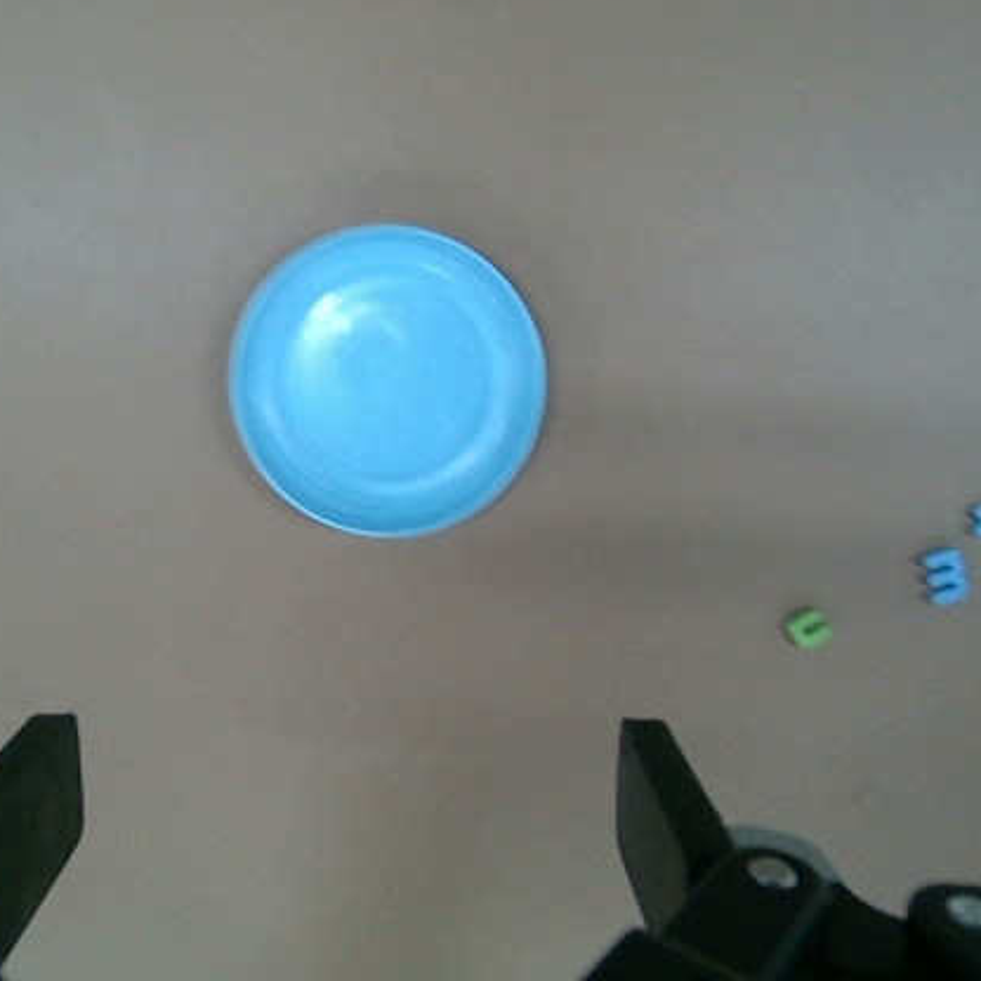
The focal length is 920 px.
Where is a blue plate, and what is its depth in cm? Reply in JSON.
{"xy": [385, 350], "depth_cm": 60.2}
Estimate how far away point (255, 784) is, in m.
0.64
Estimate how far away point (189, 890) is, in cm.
65.1
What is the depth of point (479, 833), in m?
0.65
